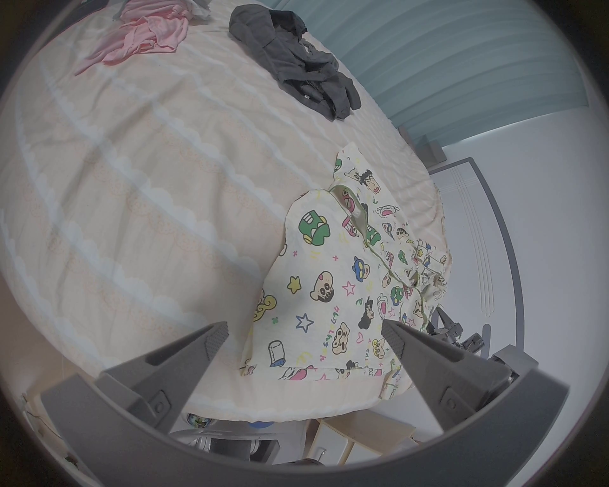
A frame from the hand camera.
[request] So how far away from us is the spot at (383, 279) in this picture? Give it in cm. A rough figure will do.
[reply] about 33 centimeters
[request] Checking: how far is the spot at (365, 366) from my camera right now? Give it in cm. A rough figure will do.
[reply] about 25 centimeters
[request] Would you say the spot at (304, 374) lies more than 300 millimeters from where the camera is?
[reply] no
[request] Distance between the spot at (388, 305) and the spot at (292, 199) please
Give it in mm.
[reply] about 312 millimeters
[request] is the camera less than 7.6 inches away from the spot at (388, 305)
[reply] no
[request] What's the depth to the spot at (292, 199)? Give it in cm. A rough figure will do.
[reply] about 22 centimeters
